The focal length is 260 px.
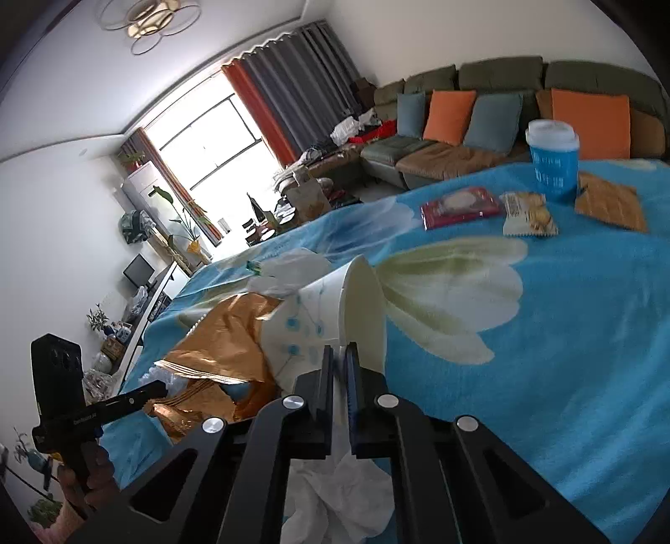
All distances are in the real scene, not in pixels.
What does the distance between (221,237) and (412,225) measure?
3.512 m

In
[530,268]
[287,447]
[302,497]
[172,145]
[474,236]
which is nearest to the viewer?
[287,447]

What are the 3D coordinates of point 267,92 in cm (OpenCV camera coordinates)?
(-84.8, -239.7, 235.2)

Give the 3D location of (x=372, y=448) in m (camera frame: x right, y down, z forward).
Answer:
(0.010, 0.045, 0.062)

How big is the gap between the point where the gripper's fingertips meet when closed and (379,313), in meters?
0.040

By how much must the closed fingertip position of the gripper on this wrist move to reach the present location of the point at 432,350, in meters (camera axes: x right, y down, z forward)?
(0.052, -0.003, 0.004)

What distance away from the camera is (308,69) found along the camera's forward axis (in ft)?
7.412

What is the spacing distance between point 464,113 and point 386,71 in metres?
1.509

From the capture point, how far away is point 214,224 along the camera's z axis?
3149mm

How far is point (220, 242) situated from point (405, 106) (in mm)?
2833

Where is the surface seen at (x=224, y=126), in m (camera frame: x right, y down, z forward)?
(-1.514, -2.201, 2.700)

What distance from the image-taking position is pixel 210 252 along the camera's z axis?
298.8cm

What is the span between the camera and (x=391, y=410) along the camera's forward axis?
7.0cm

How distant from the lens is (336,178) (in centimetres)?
200.0

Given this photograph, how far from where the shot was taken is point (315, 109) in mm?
2598

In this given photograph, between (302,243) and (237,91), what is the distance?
10.766 feet

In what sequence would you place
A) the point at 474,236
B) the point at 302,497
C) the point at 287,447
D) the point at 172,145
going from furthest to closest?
the point at 172,145 → the point at 474,236 → the point at 302,497 → the point at 287,447

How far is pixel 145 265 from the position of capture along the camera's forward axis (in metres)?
2.167

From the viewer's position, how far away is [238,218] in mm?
3570

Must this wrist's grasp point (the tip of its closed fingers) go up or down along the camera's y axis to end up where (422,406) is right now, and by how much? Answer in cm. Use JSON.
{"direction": "down", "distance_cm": 2.1}

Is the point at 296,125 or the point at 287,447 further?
the point at 296,125

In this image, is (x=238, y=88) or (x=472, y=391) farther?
(x=238, y=88)

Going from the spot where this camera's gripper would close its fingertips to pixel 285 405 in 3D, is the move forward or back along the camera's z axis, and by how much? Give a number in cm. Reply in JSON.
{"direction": "back", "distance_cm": 5.7}

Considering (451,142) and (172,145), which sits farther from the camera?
(172,145)

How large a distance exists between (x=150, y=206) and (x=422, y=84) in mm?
3036

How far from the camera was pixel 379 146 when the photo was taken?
5.583 ft

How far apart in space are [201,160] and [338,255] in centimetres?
371.3
